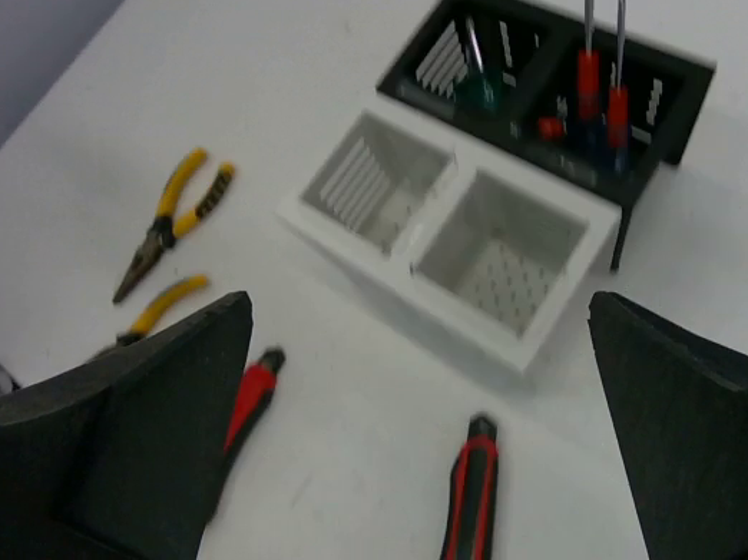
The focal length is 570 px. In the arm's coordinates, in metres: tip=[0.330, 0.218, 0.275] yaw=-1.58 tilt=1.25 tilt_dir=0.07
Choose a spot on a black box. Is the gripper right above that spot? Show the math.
Black box: at (528, 40)
Spot straight below the gripper: (512, 404)
Gap right in the image ≈ 0.037 m
Gap up in the image ≈ 0.226 m
Image right, in the arm's axes = (cos(yaw), sin(yaw)) = (cos(-1.58), sin(-1.58)) = (-0.009, -1.000)
Image up, in the arm's axes = (-sin(yaw), cos(yaw)) = (1.000, -0.009)
Move = gap right × image right + gap up × image up = 0.037 × (-0.009, -1.000) + 0.226 × (1.000, -0.009) = (0.226, -0.039) m
Target = tip + move = (0.330, 0.218) + (0.226, -0.039) = (0.556, 0.179) m
Distance to move = √(0.226² + (-0.039)²) = 0.229 m
Lined up (within 0.02 m)? 0.229 ≥ 0.02, so no
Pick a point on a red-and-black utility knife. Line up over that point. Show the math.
Red-and-black utility knife: at (473, 474)
Spot straight below the gripper: (512, 404)
Gap right in the image ≈ -0.028 m
Gap up in the image ≈ -0.046 m
Image right, in the arm's axes = (cos(yaw), sin(yaw)) = (cos(-1.58), sin(-1.58)) = (-0.009, -1.000)
Image up, in the arm's axes = (-sin(yaw), cos(yaw)) = (1.000, -0.009)
Move = gap right × image right + gap up × image up = -0.028 × (-0.009, -1.000) + (-0.046) × (1.000, -0.009) = (-0.046, 0.028) m
Target = tip + move = (0.330, 0.218) + (-0.046, 0.028) = (0.284, 0.246) m
Distance to move = √((-0.046)² + 0.028²) = 0.054 m
Lined up before moving (within 0.02 m)? 0.054 ≥ 0.02, so no
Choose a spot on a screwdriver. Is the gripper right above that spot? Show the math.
Screwdriver: at (616, 115)
Spot straight below the gripper: (512, 404)
Gap right in the image ≈ 0.087 m
Gap up in the image ≈ 0.165 m
Image right, in the arm's axes = (cos(yaw), sin(yaw)) = (cos(-1.58), sin(-1.58)) = (-0.009, -1.000)
Image up, in the arm's axes = (-sin(yaw), cos(yaw)) = (1.000, -0.009)
Move = gap right × image right + gap up × image up = 0.087 × (-0.009, -1.000) + 0.165 × (1.000, -0.009) = (0.164, -0.088) m
Target = tip + move = (0.330, 0.218) + (0.164, -0.088) = (0.494, 0.130) m
Distance to move = √(0.164² + (-0.088)²) = 0.186 m
Lined up (within 0.02 m)? 0.186 ≥ 0.02, so no
